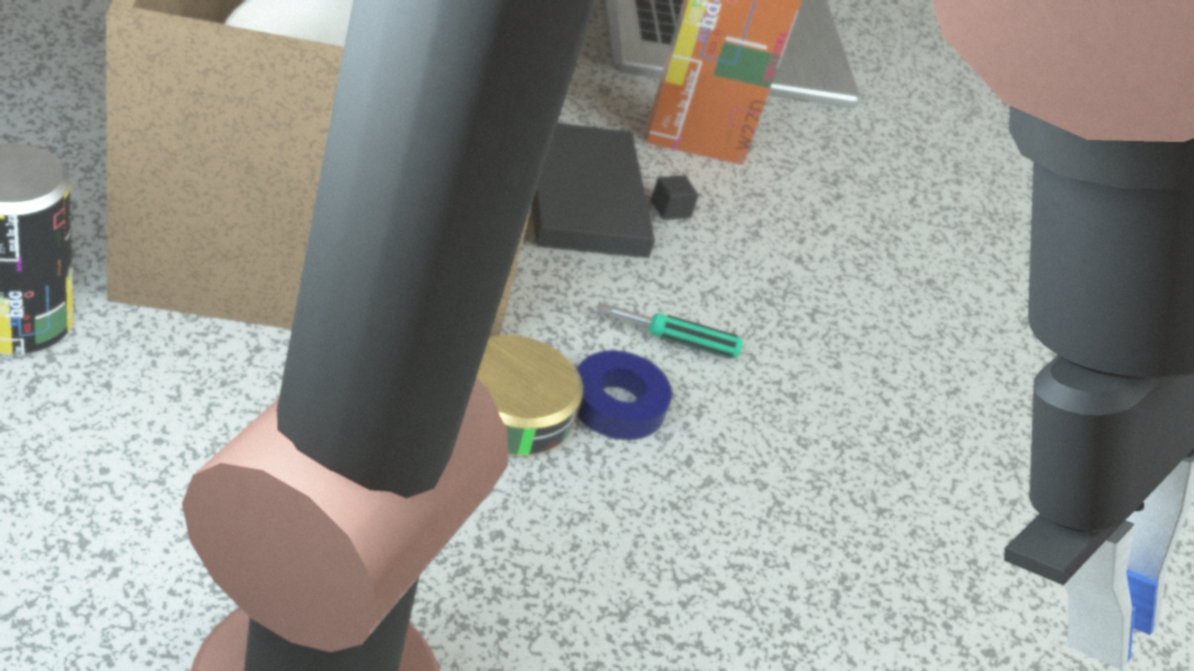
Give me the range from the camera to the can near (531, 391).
Around 94.7cm.
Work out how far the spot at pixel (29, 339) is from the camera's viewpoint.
Around 90.9cm.
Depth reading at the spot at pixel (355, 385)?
Around 55.6cm.
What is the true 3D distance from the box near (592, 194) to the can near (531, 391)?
Around 24.9cm.
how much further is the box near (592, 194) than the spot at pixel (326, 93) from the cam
Around 28.0cm.
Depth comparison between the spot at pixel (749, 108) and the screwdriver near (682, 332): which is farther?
The spot at pixel (749, 108).
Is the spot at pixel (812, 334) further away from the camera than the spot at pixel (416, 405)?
Yes.
